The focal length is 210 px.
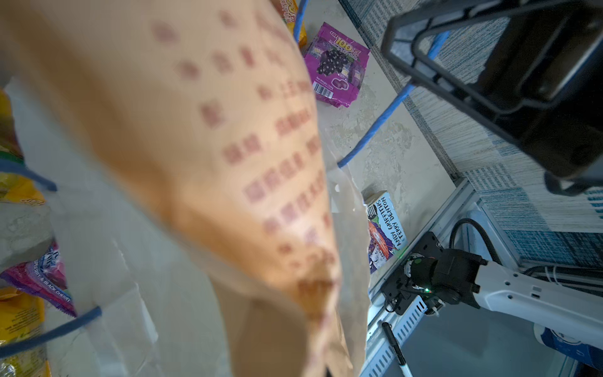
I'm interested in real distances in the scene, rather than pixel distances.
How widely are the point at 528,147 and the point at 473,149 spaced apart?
599mm

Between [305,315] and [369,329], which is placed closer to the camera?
[305,315]

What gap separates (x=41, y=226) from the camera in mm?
322

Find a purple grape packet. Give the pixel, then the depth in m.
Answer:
(336, 65), 0.466 m

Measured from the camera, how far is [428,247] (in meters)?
0.520

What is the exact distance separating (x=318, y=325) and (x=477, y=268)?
422mm

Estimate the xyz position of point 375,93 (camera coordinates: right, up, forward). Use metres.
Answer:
(0.233, 0.226, 0.570)

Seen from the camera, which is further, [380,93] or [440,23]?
[380,93]

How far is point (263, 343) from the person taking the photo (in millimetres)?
72

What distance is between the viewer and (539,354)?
0.558m

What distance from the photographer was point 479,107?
0.105 meters

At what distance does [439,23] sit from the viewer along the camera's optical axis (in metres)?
0.095

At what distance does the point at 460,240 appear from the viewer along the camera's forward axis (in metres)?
0.554

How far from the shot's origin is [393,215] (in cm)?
47.9

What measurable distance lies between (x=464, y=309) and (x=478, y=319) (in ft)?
0.163

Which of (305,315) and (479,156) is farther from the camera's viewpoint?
(479,156)

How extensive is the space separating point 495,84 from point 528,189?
0.633 meters

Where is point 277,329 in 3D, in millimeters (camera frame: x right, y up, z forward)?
(-4, -46, 71)
